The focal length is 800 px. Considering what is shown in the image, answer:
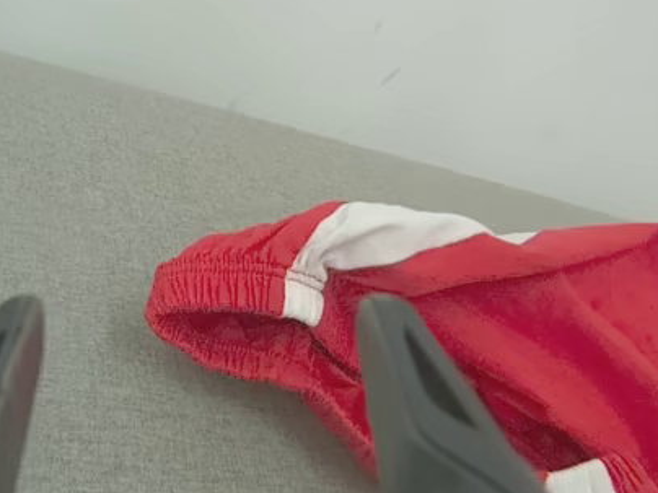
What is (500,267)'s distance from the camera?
27.8 centimetres

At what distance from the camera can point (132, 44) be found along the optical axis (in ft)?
1.901

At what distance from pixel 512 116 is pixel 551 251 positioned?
0.453m

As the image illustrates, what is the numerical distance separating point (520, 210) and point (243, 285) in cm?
32.8

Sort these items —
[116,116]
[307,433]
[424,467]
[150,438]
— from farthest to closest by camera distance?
[116,116] > [307,433] > [150,438] > [424,467]

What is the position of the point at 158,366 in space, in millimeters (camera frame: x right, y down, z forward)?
(-55, 40, 254)

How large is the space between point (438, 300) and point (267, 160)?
0.543 ft

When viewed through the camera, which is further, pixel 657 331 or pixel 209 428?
pixel 657 331

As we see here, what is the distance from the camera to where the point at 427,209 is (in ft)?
1.499

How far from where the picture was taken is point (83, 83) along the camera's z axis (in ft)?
1.337

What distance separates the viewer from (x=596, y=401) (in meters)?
0.292

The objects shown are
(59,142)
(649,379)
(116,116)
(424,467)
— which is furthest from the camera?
(116,116)

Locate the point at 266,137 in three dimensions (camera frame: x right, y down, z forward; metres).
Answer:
(-0.035, -0.061, 0.443)

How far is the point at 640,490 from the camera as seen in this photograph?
255 millimetres

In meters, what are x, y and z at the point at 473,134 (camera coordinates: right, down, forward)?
(0.124, -0.099, 0.727)

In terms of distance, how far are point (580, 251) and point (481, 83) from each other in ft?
1.356

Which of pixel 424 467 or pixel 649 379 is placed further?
pixel 649 379

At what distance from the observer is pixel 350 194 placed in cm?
42.5

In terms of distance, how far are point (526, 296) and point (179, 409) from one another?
0.429 ft

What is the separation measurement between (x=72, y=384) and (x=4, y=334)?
152 millimetres

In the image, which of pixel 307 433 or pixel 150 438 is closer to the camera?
pixel 150 438

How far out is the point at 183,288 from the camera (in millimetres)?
234

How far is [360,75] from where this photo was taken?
65.7cm
